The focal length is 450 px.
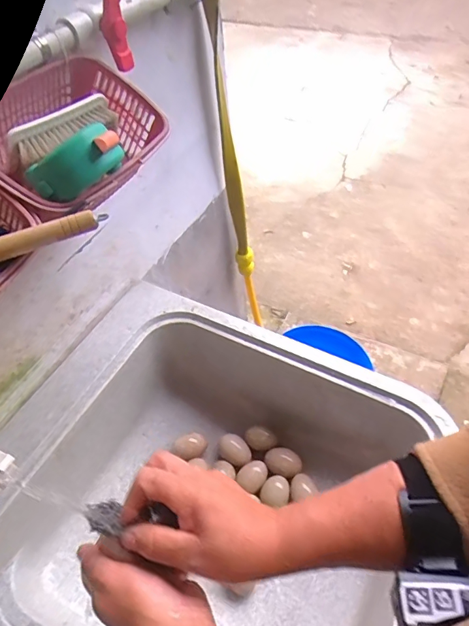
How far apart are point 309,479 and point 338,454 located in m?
0.077

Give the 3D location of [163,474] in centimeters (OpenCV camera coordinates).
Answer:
(-5.6, 12.8, 35.5)

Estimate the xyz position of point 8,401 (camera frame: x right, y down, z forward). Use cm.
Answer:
(-32.4, 12.7, 64.2)

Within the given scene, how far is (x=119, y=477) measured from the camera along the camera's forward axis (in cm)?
75.6

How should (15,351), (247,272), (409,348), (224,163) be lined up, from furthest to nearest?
(409,348)
(247,272)
(224,163)
(15,351)

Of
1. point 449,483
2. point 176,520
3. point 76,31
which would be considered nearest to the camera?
point 449,483

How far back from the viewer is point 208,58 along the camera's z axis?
30.57 inches

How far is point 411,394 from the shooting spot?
2.104ft

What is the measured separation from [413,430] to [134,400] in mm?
460

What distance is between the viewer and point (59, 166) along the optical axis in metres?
0.412

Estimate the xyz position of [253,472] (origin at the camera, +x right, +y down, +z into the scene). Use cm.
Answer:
(3.2, 26.6, 74.9)

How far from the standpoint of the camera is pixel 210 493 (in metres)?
0.345

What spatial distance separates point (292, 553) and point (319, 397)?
1.298 feet

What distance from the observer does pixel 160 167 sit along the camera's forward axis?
2.515 ft

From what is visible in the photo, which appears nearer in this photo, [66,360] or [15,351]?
[15,351]

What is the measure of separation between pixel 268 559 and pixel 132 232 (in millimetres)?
565

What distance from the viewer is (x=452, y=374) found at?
154.4 cm

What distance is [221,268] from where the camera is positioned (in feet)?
3.605

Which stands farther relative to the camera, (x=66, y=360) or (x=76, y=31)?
(x=66, y=360)

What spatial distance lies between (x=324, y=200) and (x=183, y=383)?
192.5 cm

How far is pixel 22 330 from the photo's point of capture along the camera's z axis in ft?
2.022

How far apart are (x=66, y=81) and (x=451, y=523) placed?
585 millimetres

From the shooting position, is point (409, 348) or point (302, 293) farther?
point (302, 293)
